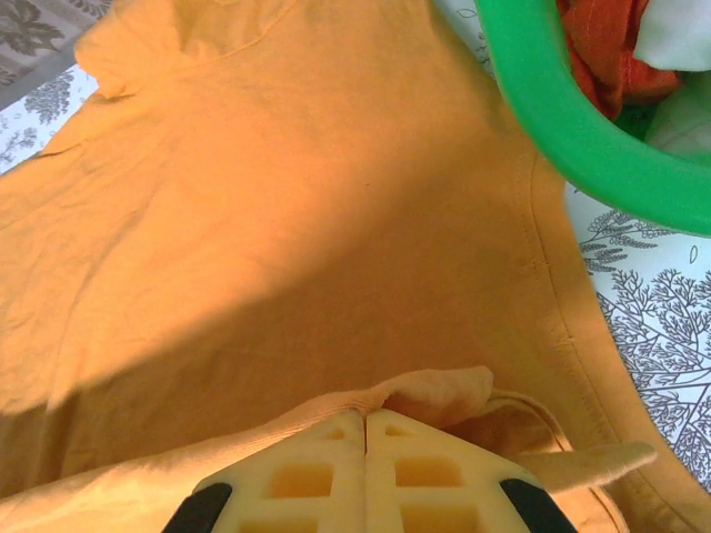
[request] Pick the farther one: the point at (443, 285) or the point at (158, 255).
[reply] point at (158, 255)
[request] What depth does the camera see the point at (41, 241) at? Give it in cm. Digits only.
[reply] 34.3
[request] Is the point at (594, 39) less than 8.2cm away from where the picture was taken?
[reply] No.
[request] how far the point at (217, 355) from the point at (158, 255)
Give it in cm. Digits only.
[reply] 8.2
